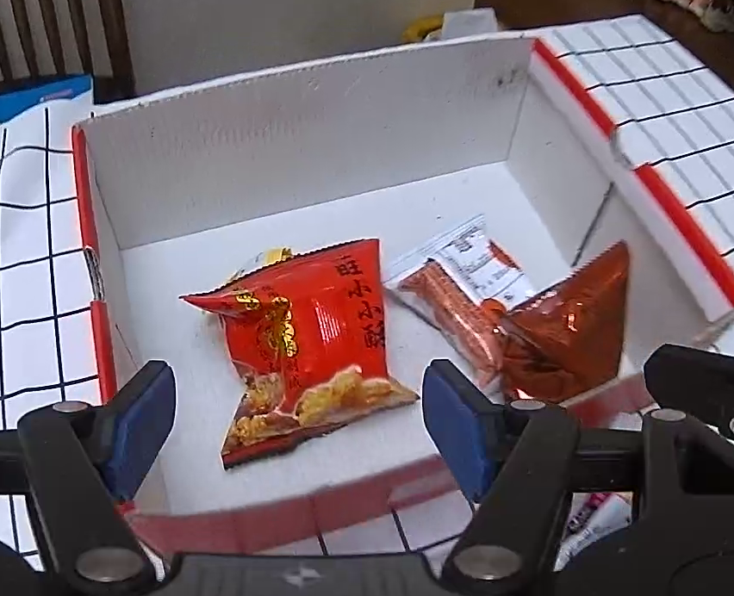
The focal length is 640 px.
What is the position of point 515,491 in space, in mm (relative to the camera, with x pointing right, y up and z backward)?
(19, -25, -80)

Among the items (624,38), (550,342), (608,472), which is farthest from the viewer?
(624,38)

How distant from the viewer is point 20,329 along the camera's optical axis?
0.343 m

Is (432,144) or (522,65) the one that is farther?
(432,144)

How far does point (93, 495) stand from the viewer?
0.240 ft

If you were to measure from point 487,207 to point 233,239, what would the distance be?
0.545 feet

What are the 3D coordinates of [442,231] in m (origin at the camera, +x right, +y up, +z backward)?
(0.048, 0.042, -0.405)

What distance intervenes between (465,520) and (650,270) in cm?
15.8

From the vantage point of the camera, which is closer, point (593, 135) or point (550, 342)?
point (550, 342)

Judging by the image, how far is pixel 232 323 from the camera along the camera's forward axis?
30.5 cm

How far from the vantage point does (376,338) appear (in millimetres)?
297

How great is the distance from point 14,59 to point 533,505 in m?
1.149

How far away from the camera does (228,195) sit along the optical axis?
1.224ft

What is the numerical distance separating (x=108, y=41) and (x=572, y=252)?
847mm

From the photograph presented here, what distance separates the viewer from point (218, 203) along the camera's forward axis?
1.230 ft

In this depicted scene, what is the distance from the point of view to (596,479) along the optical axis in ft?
0.308

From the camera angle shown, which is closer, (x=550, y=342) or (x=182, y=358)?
(x=550, y=342)

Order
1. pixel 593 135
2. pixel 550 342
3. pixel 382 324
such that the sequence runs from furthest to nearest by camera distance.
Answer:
pixel 593 135, pixel 382 324, pixel 550 342

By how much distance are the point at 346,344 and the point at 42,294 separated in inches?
7.85

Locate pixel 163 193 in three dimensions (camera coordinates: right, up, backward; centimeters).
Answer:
(-11.6, 5.9, -35.1)

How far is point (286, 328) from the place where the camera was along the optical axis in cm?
28.6

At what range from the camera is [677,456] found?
3.46 inches

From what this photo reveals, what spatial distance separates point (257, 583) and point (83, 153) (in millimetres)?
282
